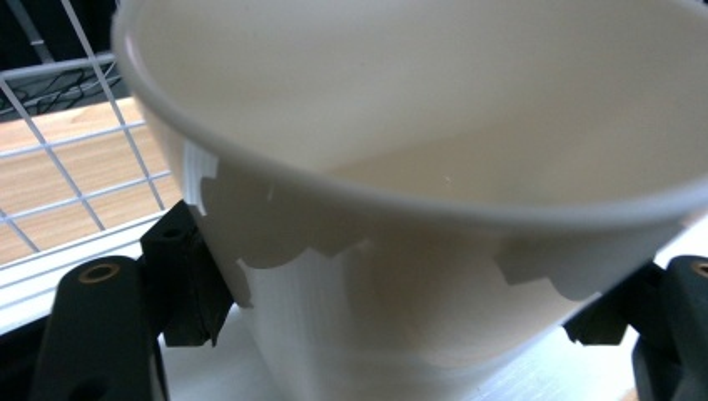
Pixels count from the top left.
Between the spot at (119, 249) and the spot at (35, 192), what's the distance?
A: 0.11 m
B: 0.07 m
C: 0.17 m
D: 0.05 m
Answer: B
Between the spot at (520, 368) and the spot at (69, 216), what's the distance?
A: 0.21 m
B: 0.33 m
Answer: A
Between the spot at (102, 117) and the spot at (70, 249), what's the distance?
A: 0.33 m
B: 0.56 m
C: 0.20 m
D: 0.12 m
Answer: D
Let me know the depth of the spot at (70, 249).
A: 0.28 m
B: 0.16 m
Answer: B
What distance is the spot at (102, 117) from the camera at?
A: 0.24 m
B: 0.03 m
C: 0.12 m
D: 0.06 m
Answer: A
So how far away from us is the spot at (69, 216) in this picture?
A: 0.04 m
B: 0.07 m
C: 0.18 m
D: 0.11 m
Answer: C
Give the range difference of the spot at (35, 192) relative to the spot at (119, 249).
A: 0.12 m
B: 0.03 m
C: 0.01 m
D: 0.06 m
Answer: B
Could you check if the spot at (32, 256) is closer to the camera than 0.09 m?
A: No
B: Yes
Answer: A
